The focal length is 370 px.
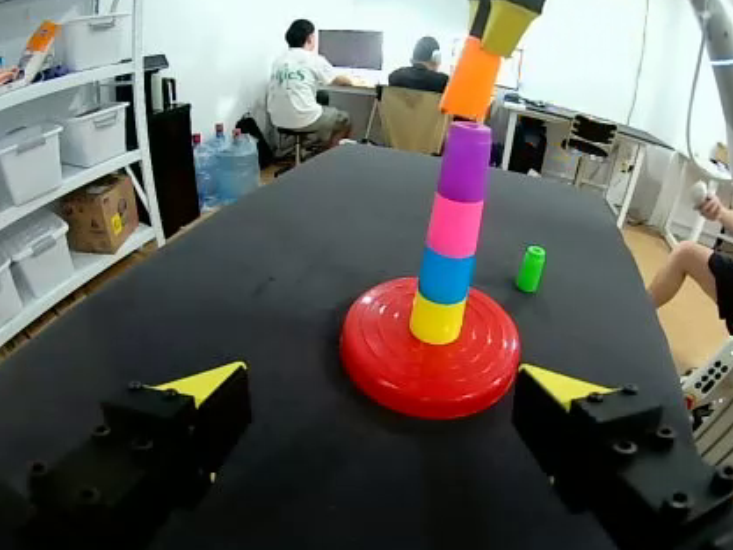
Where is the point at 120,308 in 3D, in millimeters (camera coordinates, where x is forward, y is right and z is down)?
(353, -278, 45)

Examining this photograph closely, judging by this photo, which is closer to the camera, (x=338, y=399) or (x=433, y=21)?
(x=338, y=399)

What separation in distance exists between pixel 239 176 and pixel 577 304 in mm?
1980

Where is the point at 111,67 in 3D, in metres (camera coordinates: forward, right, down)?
(1.000, -0.995, -0.753)

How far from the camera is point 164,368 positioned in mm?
298

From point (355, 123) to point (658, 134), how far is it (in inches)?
104.38

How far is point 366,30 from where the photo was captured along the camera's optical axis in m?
2.454

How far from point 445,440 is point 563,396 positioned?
0.212 metres

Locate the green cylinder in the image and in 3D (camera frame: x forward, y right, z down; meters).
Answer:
(531, 266), at (0.417, 0.199, -0.007)

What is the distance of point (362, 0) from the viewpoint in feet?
8.685

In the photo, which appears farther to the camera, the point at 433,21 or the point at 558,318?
the point at 433,21

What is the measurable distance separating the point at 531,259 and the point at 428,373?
21.5 cm

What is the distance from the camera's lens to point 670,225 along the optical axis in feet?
7.398

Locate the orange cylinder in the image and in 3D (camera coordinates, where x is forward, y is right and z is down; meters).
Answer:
(470, 79), at (0.208, 0.067, -0.125)

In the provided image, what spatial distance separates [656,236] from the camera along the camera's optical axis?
2.302 meters

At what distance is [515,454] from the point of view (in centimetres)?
25.2

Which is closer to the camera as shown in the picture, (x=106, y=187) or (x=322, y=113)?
(x=106, y=187)

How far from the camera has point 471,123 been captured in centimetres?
23.0

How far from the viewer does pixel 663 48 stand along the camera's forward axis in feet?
6.374
